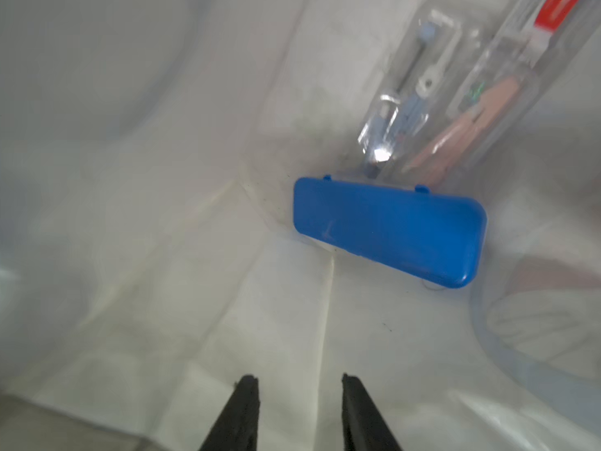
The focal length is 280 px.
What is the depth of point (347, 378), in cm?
9.5
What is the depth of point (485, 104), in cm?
18.8
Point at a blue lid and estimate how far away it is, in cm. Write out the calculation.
Pixel: (419, 232)
Edge pixels: (376, 261), (396, 189)
Span in the image = √((396 − 376)² + (261 − 189)²) = 75 px
Actual span ≈ 4.7 cm
Distance from the camera = focal length × actual span ÷ span in the image = 280 × 4.7 ÷ 75 = 17.5 cm
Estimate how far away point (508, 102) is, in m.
0.18
